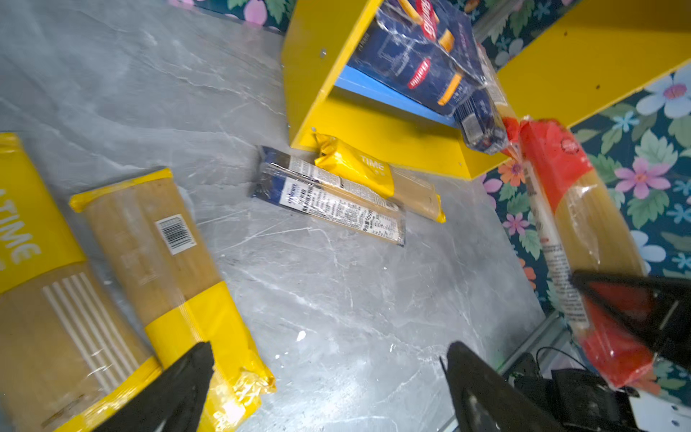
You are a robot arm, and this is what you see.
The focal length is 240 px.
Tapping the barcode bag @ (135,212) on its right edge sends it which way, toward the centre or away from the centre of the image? Away from the centre.
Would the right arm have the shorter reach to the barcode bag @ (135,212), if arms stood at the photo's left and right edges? No.
